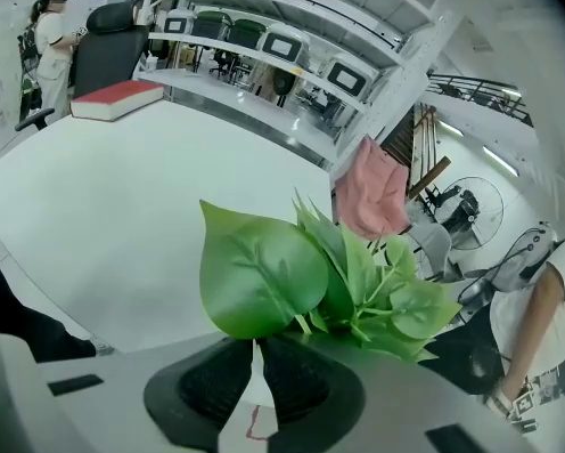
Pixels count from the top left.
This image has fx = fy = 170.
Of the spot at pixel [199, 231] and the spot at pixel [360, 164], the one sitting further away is the spot at pixel [360, 164].
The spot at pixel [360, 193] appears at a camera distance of 1.33 meters.
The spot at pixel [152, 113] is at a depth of 0.37 meters.
